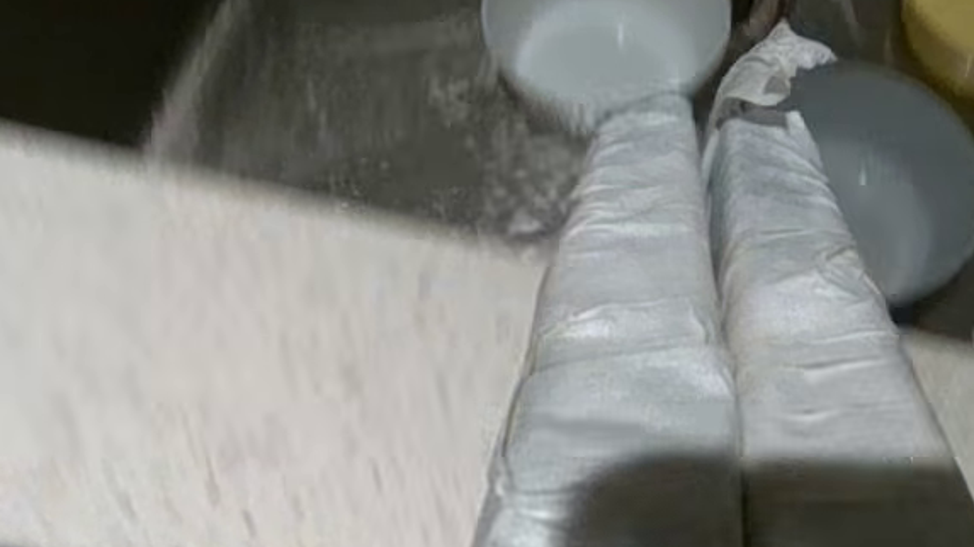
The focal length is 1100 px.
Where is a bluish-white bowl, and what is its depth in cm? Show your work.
Pixel: (901, 175)
Opposite edges: (845, 60), (957, 275)
Size in pixels = sqrt((957 - 845)^2 + (275 - 60)^2) = 242 px
Actual size: about 11.9 cm
Distance from the camera = focal length * actual size / size in pixels = 1100 * 11.9 / 242 = 54.1 cm
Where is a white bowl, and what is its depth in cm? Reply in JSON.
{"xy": [604, 11], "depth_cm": 56.9}
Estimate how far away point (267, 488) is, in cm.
24.4
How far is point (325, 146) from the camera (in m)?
0.538
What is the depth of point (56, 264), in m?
0.268
